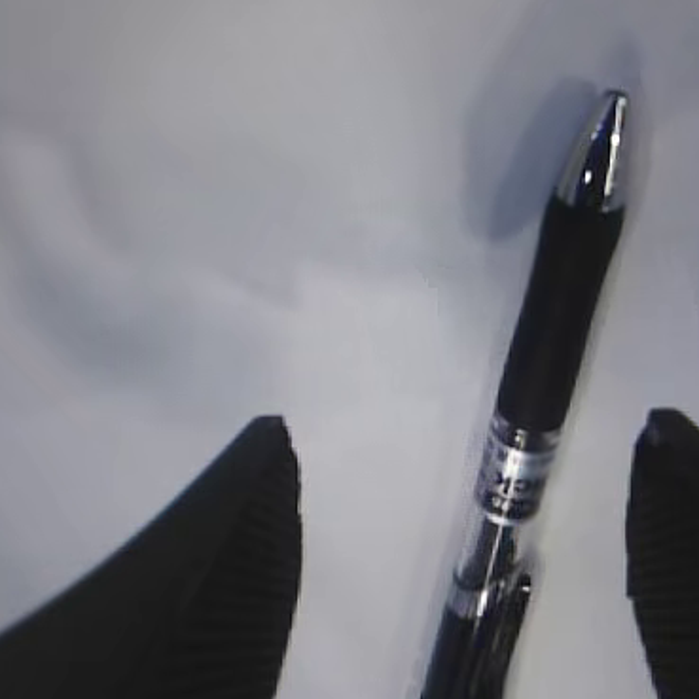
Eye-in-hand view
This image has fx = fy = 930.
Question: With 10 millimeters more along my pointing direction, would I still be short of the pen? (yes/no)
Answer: Yes

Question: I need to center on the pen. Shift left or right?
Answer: Right

